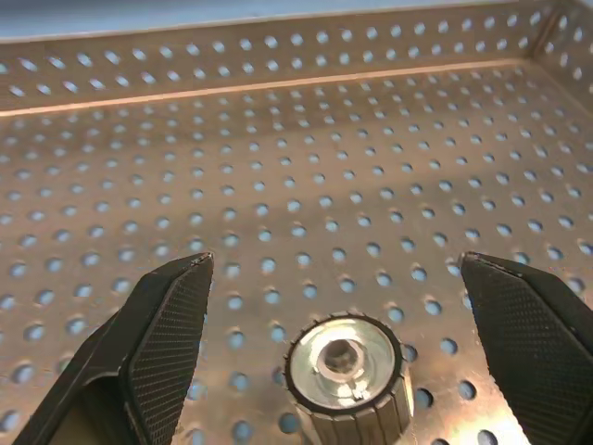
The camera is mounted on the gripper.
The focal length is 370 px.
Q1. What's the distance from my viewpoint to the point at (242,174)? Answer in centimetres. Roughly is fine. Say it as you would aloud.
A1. Twenty-one centimetres.

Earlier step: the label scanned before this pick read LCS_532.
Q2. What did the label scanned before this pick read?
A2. The label read LCS_532.

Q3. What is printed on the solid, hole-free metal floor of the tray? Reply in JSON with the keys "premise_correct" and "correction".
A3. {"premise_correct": false, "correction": "The metal floor is not solid; it is perforated with many small holes, and no print is visible on it."}

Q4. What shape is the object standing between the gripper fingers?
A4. A short cylinder

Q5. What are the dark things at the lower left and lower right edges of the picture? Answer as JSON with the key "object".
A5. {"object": "gripper fingers"}

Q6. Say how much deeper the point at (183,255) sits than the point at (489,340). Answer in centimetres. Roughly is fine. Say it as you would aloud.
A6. Nine centimetres.

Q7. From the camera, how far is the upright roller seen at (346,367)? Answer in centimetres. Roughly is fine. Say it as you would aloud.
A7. Eleven centimetres.

